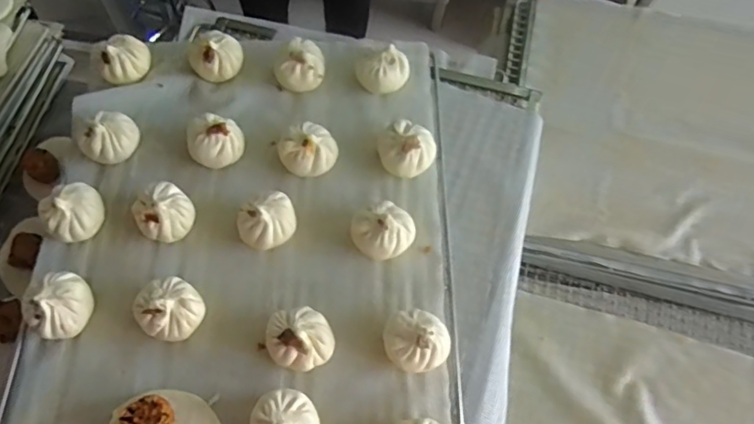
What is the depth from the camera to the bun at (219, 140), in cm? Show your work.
Opposite edges: (187, 140), (244, 140)
Physical size parallel to the image plane ~ 5.8 cm
Size in pixels = 244 - 187 = 57 px
Focal length ~ 550 px
Distance = focal length * physical size / size in pixels = 550 * 5.8 / 57 = 56.0 cm
